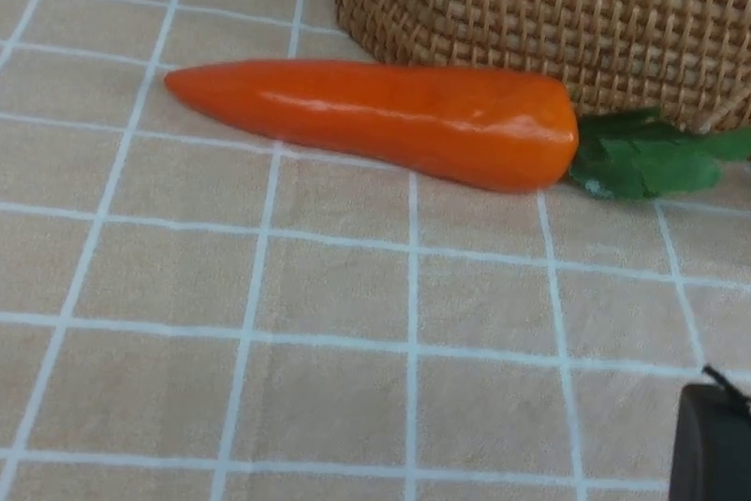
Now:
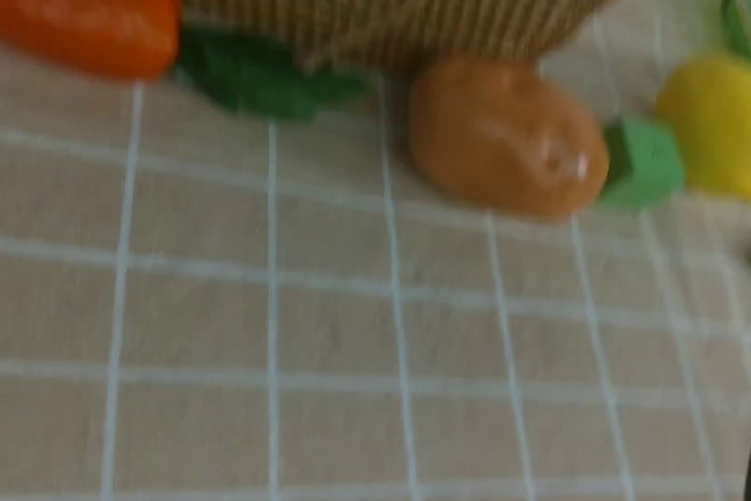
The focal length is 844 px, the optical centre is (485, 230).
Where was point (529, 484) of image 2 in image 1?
out of view
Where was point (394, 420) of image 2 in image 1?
out of view
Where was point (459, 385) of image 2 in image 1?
out of view
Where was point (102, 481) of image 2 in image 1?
out of view
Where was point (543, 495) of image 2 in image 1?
out of view
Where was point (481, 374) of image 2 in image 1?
out of view
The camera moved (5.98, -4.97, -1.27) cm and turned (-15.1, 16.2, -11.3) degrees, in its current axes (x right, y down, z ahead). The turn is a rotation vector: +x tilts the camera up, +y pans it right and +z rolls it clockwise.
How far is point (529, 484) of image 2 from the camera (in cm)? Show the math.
Same point in image 1: out of view, so can't triangulate
Estimated depth ≈ 33.6 cm
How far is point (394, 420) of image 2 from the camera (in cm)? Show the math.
Same point in image 1: out of view, so can't triangulate
Estimated depth ≈ 31.5 cm
